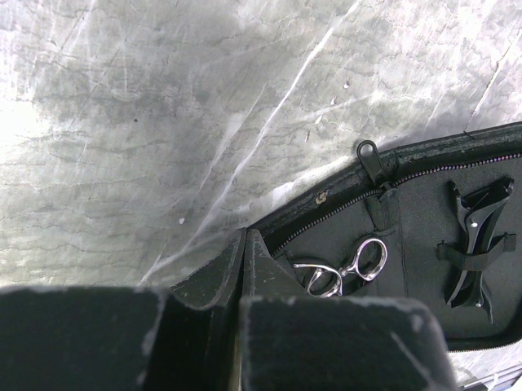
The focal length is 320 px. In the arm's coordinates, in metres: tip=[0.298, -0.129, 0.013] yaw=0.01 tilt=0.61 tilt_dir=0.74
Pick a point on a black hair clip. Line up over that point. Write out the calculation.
Black hair clip: at (477, 236)
Going straight down, the gripper lands at: (241, 228)
Error right in the image: about 0.145 m
Error up in the image: about -0.028 m
Image right, in the arm's axes = (cos(yaw), sin(yaw)) = (cos(0.01), sin(0.01)) = (1.000, 0.010)
Image up, in the arm's axes = (-sin(yaw), cos(yaw)) = (-0.010, 1.000)
Move = error right * image right + error up * image up = 0.145 * (1.000, 0.010) + (-0.028) * (-0.010, 1.000) = (0.145, -0.027) m
Goal = tip + move = (0.298, -0.129) + (0.145, -0.027) = (0.443, -0.156) m
Distance to move = sqrt(0.145^2 + (-0.027)^2) = 0.147 m
Lined up before the move (within 0.02 m)? 0.147 >= 0.02, so no
